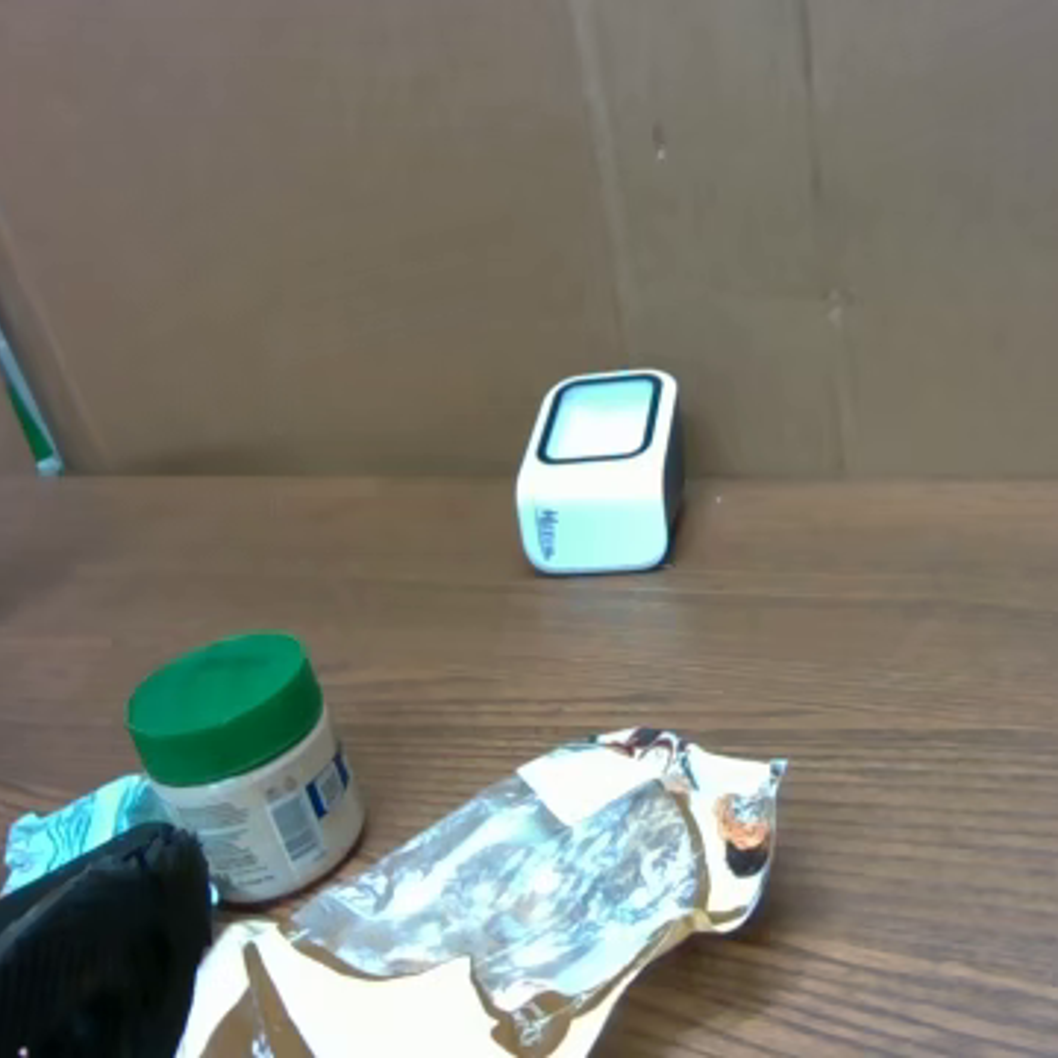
To get the green-lidded jar more centred, should the arm rotate the camera a bit left?
(a) yes
(b) no
a
If a cord tied at the lens exactly reached the green-lidded jar, would it be too short for the white barcode scanner?
(a) no
(b) yes
b
Suppose a sound pulse were emitted from the camera. Which would it hit sooner, the green-lidded jar or the white barcode scanner?
(a) the white barcode scanner
(b) the green-lidded jar
b
If you cropped inward from the right edge of this photo, which would be cut off first, the white barcode scanner or the green-lidded jar?
(a) the white barcode scanner
(b) the green-lidded jar
a
